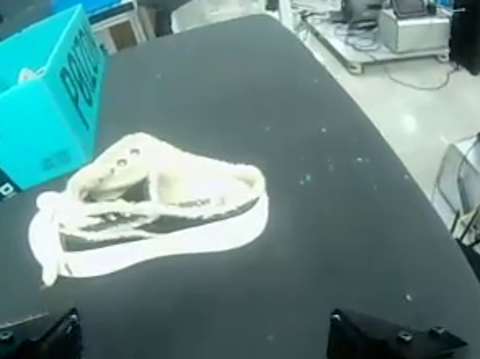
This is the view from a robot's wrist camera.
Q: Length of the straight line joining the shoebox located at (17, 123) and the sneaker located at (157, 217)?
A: roughly 26.3 centimetres
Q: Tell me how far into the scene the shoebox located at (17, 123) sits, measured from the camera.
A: roughly 39.9 centimetres
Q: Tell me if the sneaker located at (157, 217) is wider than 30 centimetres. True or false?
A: false
